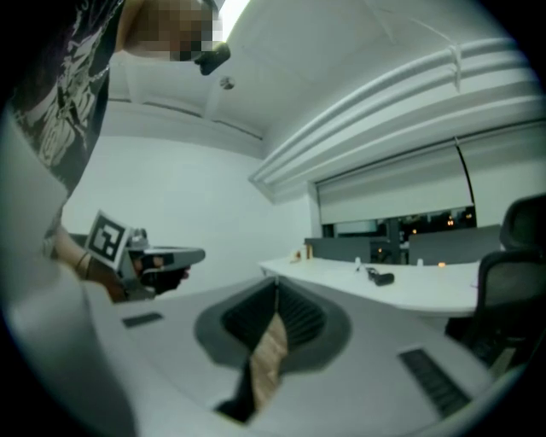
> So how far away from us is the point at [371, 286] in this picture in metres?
0.62
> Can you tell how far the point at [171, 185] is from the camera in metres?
1.39
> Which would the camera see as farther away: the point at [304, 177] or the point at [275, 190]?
point at [275, 190]
